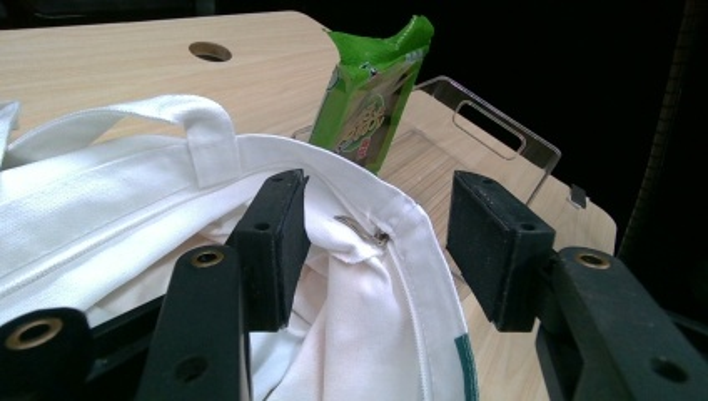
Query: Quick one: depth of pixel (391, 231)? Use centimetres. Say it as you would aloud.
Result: Twenty-one centimetres
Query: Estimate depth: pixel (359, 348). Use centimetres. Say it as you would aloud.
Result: Twenty centimetres
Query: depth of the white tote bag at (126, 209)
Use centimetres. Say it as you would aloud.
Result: Seventeen centimetres
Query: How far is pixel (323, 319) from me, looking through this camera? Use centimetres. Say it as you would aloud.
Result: Twenty-one centimetres
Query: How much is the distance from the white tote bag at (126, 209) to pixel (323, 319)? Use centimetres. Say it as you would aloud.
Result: Twelve centimetres
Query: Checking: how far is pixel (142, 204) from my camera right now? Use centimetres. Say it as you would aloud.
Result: Eighteen centimetres
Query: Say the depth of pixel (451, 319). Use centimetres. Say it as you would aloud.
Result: Seventeen centimetres
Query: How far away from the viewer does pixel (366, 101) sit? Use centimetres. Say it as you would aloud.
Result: Twenty-four centimetres
